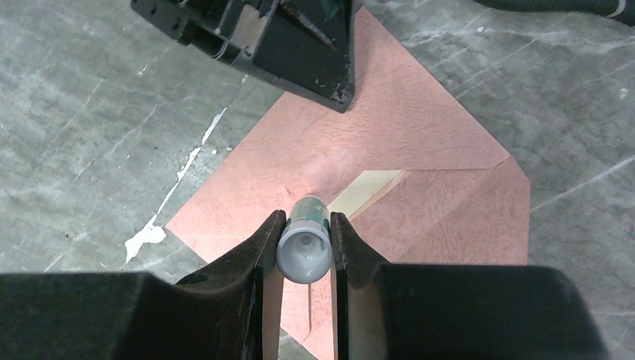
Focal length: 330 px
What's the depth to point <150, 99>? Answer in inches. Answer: 7.1
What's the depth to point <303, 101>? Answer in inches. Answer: 6.9
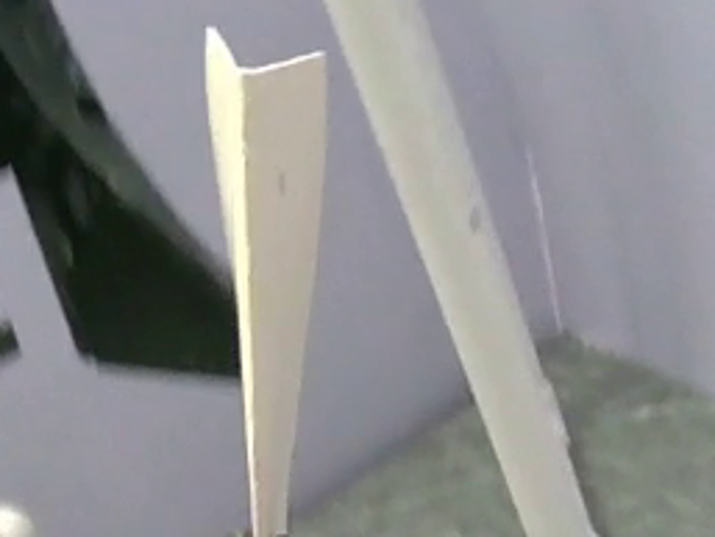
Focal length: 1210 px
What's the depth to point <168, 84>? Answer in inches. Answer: 33.9
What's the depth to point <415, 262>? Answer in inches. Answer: 39.8
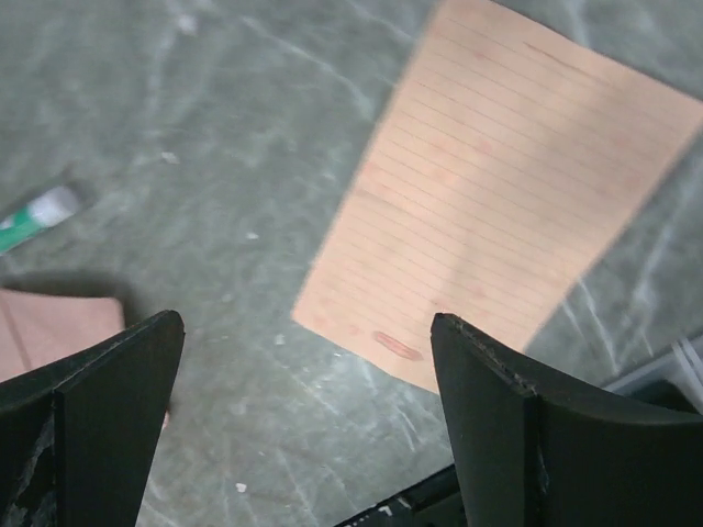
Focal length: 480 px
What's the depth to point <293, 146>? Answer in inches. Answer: 10.6
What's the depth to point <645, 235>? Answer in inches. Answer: 10.4
